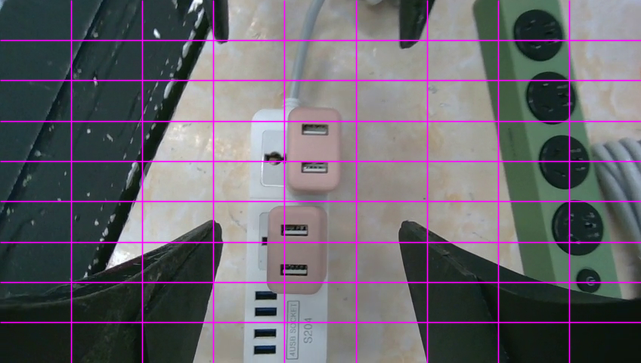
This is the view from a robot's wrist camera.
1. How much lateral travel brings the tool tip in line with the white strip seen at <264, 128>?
left: 29 millimetres
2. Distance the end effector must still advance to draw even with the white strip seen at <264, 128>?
72 millimetres
